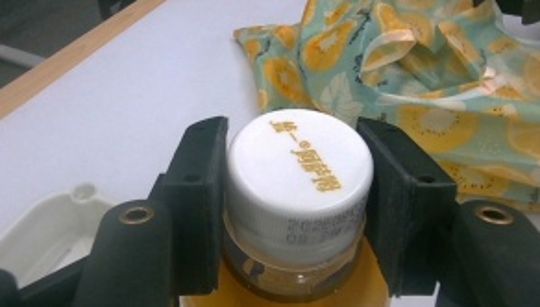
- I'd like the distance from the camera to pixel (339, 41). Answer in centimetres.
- 27.0 centimetres
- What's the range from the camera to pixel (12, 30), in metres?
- 1.795 metres
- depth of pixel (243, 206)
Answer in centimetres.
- 8.9 centimetres
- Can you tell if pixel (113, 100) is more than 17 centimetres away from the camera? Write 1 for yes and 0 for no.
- 1
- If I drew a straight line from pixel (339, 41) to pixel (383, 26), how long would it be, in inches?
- 1.2 inches
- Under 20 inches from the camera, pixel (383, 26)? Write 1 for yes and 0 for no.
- 1
